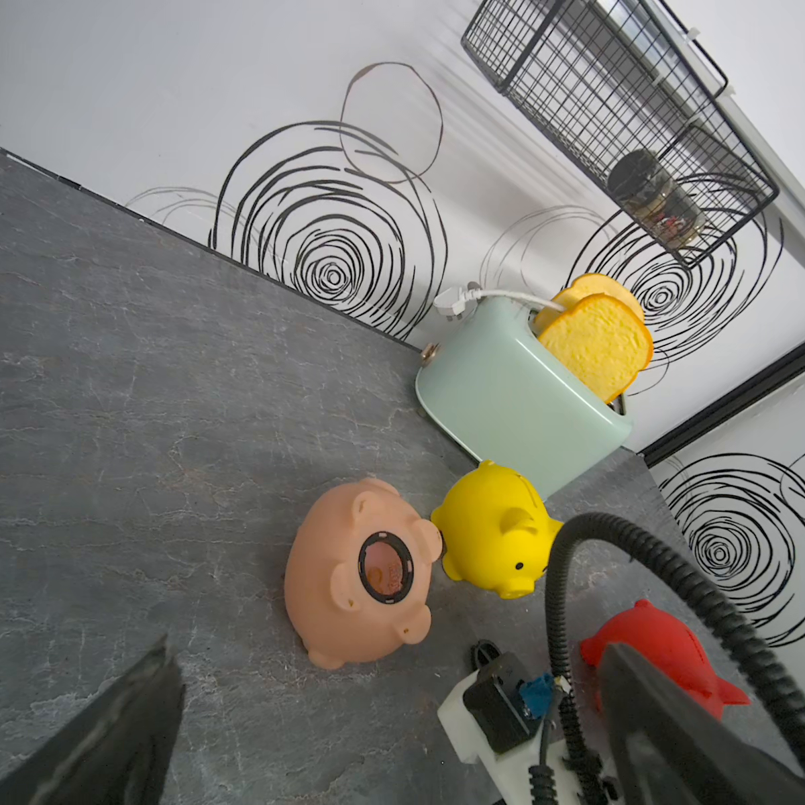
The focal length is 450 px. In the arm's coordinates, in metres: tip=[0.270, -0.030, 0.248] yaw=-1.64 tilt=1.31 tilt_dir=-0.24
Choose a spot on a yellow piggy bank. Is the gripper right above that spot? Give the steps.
Yellow piggy bank: pixel (493, 521)
Where the gripper would land: (142, 800)
Gap right in the image ≈ 0.218 m
Gap up in the image ≈ 0.192 m
Image right, in the arm's axes = (cos(yaw), sin(yaw)) = (cos(-1.64), sin(-1.64)) = (-0.069, -0.998)
Image up, in the arm's axes = (-sin(yaw), cos(yaw)) = (0.998, -0.069)
Move = gap right * image right + gap up * image up = 0.218 * (-0.069, -0.998) + 0.192 * (0.998, -0.069) = (0.177, -0.231) m
Target = tip + move = (0.270, -0.030) + (0.177, -0.231) = (0.447, -0.261) m
Distance to move = sqrt(0.177^2 + (-0.231)^2) = 0.291 m
Lined up (within 0.02 m)? 0.291 >= 0.02, so no
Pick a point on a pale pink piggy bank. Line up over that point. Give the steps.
Pale pink piggy bank: pixel (367, 549)
Where the gripper would land: (142, 800)
Gap right in the image ≈ 0.081 m
Gap up in the image ≈ 0.120 m
Image right, in the arm's axes = (cos(yaw), sin(yaw)) = (cos(-1.64), sin(-1.64)) = (-0.069, -0.998)
Image up, in the arm's axes = (-sin(yaw), cos(yaw)) = (0.998, -0.069)
Move = gap right * image right + gap up * image up = 0.081 * (-0.069, -0.998) + 0.120 * (0.998, -0.069) = (0.114, -0.089) m
Target = tip + move = (0.270, -0.030) + (0.114, -0.089) = (0.384, -0.119) m
Distance to move = sqrt(0.114^2 + (-0.089)^2) = 0.145 m
Lined up before moving (within 0.02 m)? 0.145 >= 0.02, so no
